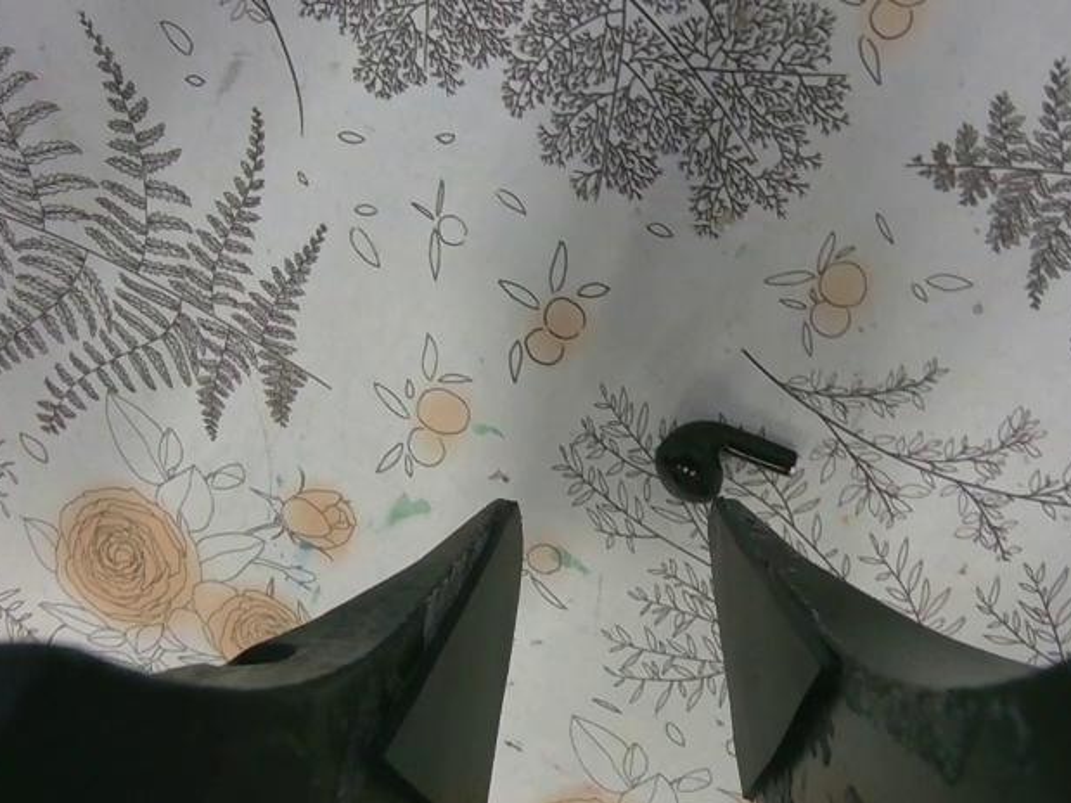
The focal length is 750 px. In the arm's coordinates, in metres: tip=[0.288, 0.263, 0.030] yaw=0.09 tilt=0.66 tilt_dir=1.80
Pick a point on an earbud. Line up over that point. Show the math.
Earbud: at (689, 466)
Spot straight below the gripper: (627, 476)
Gap right in the picture ≈ 0.015 m
Gap up in the picture ≈ 0.006 m
Picture right, in the arm's axes = (cos(yaw), sin(yaw)) = (cos(0.09), sin(0.09)) = (0.996, 0.090)
Picture up, in the arm's axes = (-sin(yaw), cos(yaw)) = (-0.090, 0.996)
Move = gap right · picture right + gap up · picture up = 0.015 · (0.996, 0.090) + 0.006 · (-0.090, 0.996) = (0.014, 0.007) m
New position = tip + move = (0.288, 0.263) + (0.014, 0.007) = (0.302, 0.270) m
Length of the move = √(0.014² + 0.007²) = 0.016 m
Lined up to begin with (within 0.02 m)? 0.016 < 0.02, so yes
